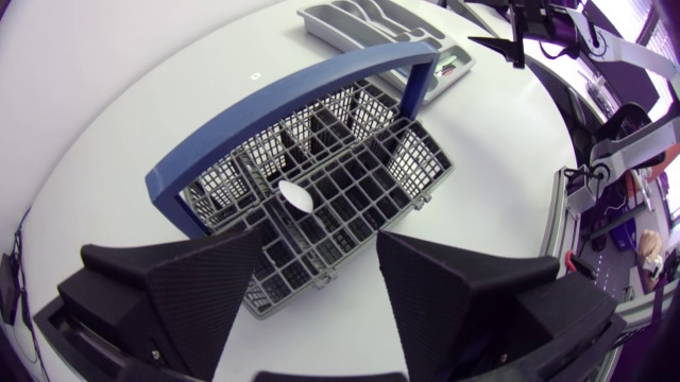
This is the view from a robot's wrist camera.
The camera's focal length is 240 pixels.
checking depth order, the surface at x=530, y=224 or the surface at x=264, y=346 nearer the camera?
the surface at x=264, y=346
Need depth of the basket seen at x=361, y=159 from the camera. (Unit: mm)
211 millimeters
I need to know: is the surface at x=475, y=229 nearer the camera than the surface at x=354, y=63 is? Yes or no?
no
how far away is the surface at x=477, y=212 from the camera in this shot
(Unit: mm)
316 millimeters
